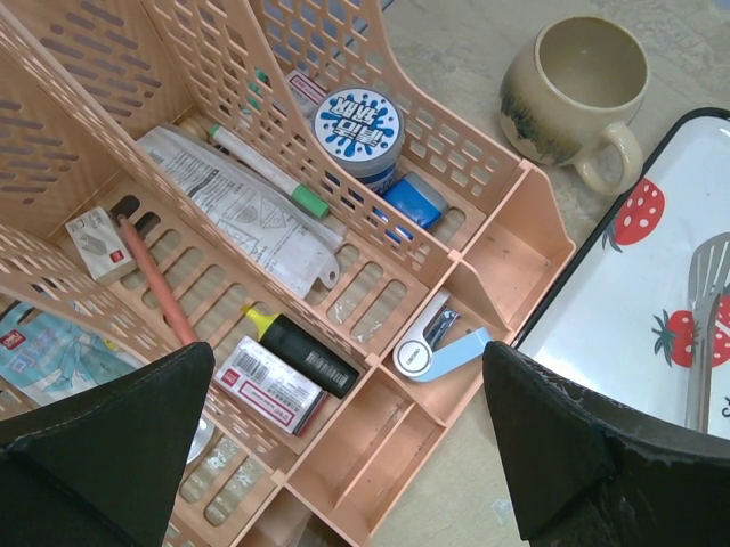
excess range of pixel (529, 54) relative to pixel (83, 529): 23 cm.
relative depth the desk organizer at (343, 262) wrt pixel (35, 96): 10 cm.
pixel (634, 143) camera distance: 31 cm.
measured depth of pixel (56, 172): 31 cm.
